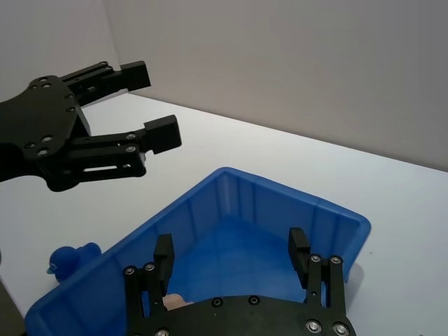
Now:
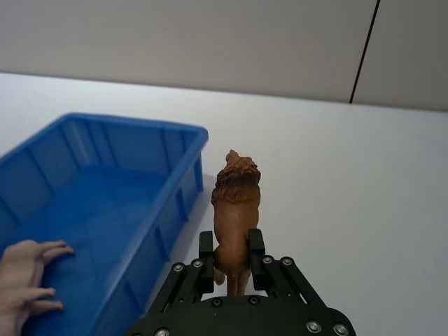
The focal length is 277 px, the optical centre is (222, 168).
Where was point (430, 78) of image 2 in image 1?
out of view
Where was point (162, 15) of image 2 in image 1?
[322, 71]
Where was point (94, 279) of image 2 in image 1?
out of view
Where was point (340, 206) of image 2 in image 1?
out of view
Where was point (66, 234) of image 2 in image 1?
[204, 288]
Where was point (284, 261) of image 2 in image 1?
on the gripper
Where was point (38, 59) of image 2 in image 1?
[195, 96]
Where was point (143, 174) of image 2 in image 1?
[280, 240]
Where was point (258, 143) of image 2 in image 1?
[417, 234]
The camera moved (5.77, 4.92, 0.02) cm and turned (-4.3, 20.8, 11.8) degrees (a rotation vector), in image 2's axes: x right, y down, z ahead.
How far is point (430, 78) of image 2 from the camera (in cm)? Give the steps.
In image 1: out of view, so can't triangulate
Depth ≈ 42.0 cm
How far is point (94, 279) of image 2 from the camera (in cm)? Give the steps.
In image 1: out of view, so can't triangulate
Depth ≈ 23.6 cm
